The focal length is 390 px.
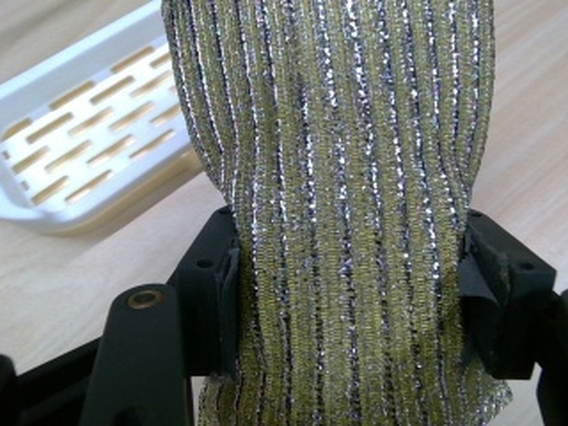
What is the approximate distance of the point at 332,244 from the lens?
78 mm

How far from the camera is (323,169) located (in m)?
0.079

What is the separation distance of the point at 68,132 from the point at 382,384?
6.72 inches

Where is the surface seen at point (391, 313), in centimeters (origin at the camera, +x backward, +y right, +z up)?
(-7.6, 2.2, -2.0)

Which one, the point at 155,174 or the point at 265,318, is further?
the point at 155,174

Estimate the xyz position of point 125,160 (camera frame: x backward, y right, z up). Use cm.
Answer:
(-17.4, -6.9, 2.3)

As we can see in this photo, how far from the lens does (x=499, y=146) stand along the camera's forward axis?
0.587ft

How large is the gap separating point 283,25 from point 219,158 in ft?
0.099

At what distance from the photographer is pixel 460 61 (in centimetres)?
7.9

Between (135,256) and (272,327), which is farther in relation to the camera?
(135,256)

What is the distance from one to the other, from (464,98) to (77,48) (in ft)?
0.560

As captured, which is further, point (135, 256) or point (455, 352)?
point (135, 256)

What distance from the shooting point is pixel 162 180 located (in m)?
0.178

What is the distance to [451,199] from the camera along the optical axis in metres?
0.079

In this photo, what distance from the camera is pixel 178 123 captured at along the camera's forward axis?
17.8 centimetres

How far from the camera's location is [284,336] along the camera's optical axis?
7.8cm

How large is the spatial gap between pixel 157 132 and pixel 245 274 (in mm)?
119

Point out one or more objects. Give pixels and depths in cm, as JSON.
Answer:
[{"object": "white slotted tray", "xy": [70, 151], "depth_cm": 17.7}]
